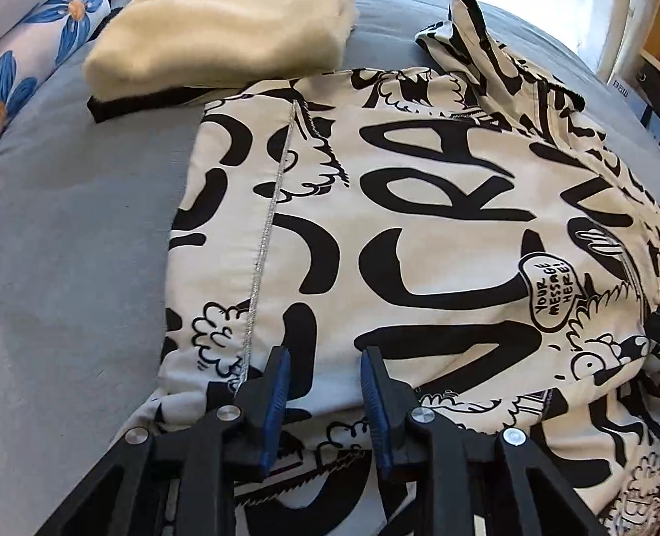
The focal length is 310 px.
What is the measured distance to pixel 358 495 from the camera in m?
0.101

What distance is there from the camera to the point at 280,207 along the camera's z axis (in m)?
0.163

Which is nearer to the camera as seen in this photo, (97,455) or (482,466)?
(482,466)

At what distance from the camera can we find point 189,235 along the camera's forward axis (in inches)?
5.87

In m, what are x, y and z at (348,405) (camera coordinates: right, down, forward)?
(0.008, 0.055, 0.114)

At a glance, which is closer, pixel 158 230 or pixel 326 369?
pixel 326 369

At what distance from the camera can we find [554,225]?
0.514ft

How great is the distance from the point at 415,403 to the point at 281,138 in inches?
6.95

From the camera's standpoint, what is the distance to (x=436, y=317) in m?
0.132

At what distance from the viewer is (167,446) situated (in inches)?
2.48

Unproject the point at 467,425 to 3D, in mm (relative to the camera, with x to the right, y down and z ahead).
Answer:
(60, 66, 108)

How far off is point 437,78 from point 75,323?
374 millimetres

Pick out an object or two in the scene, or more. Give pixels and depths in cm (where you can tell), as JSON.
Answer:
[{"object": "folded cream fleece", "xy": [223, 32], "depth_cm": 21.2}, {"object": "grey bed", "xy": [49, 241]}]

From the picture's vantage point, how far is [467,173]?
181mm

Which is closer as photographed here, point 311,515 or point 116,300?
point 311,515

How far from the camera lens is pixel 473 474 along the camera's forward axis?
0.061m

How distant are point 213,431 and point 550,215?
215 millimetres
